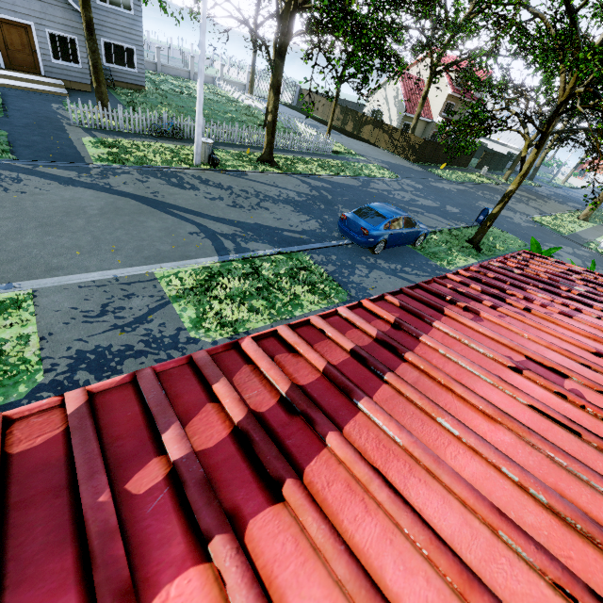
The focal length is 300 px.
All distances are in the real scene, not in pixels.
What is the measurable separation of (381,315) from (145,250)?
7.83 m

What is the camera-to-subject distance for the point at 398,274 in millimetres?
10477

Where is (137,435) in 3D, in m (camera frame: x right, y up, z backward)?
(-0.57, -0.46, -1.04)

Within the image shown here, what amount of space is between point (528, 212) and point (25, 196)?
32335mm

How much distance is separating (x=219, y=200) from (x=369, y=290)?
6.83m

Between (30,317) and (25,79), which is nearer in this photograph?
(30,317)

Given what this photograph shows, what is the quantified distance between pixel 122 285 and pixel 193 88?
30.7m

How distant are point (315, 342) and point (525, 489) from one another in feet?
3.33

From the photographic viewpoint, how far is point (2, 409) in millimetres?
4223

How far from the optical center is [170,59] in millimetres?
47406

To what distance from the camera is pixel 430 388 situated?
1.43 m

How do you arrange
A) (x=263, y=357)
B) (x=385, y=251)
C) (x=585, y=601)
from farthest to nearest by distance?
1. (x=385, y=251)
2. (x=263, y=357)
3. (x=585, y=601)

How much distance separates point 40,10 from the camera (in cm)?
1516

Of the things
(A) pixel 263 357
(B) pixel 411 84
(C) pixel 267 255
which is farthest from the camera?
(B) pixel 411 84

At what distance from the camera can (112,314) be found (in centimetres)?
605

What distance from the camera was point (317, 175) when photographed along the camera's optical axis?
17922 millimetres

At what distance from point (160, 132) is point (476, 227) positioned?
18124 millimetres

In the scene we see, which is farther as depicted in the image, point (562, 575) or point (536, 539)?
point (536, 539)

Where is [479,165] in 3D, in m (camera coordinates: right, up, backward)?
(22.51, 17.26, -38.22)

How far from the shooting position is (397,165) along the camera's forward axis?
26859 millimetres

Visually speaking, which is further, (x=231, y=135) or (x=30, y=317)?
(x=231, y=135)

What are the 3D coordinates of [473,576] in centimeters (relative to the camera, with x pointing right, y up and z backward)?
(45, -72, -79)

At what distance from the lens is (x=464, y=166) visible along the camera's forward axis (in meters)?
36.3
